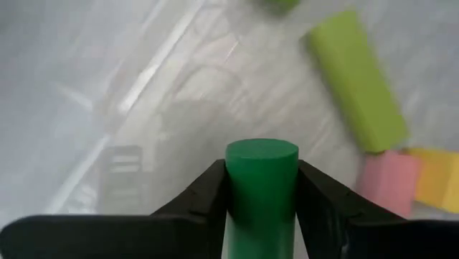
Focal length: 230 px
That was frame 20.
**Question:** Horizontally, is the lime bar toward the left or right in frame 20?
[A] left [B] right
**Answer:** B

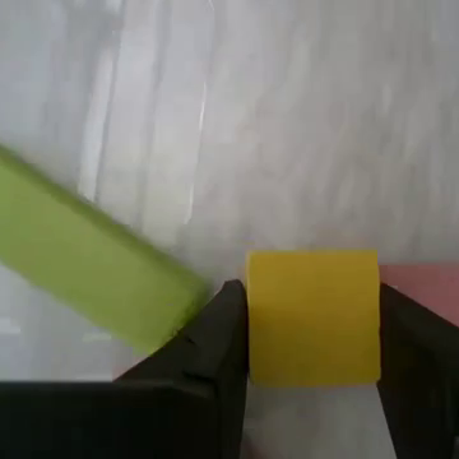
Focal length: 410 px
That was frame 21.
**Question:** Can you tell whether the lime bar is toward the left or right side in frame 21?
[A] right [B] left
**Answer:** B

